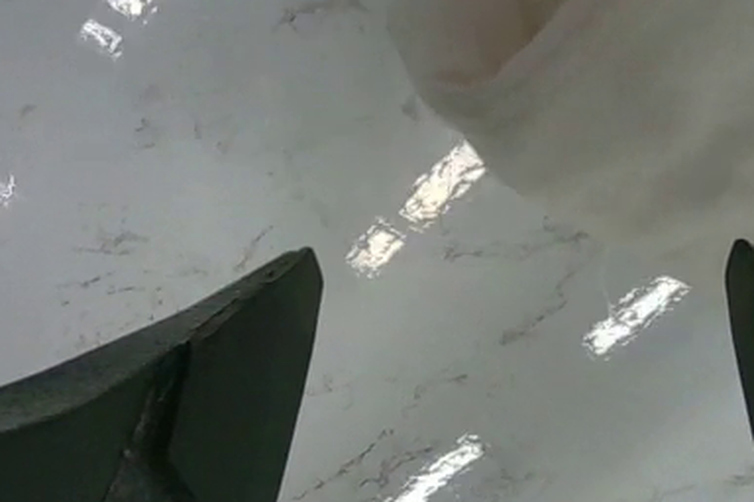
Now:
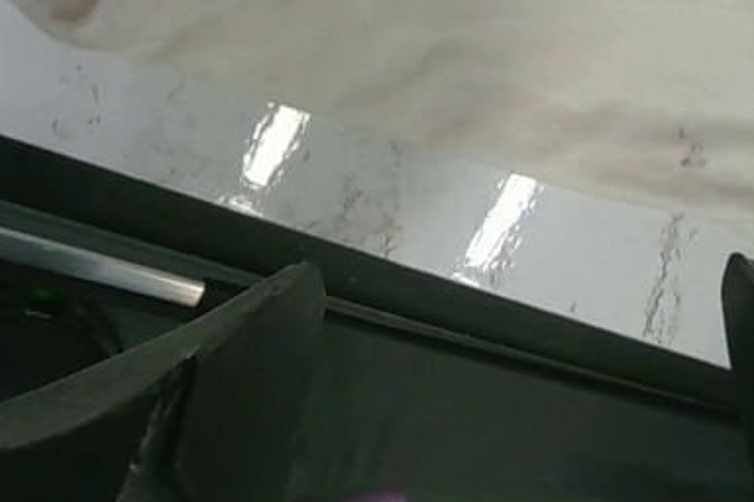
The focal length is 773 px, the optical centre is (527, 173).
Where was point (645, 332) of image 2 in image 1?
out of view
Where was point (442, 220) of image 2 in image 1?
out of view
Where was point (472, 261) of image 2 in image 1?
out of view
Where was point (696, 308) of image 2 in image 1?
out of view
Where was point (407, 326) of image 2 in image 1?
out of view
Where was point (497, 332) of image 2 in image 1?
out of view
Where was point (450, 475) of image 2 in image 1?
out of view
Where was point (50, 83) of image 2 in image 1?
out of view
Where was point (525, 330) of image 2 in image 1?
out of view
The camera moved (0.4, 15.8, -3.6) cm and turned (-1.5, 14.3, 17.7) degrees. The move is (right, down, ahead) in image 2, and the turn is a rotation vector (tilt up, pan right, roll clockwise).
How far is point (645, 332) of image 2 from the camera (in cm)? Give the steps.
Match in image 1: out of view, so can't triangulate
Estimated depth ≈ 40.0 cm
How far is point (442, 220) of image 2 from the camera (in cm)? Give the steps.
Match in image 1: out of view, so can't triangulate
Estimated depth ≈ 31.3 cm
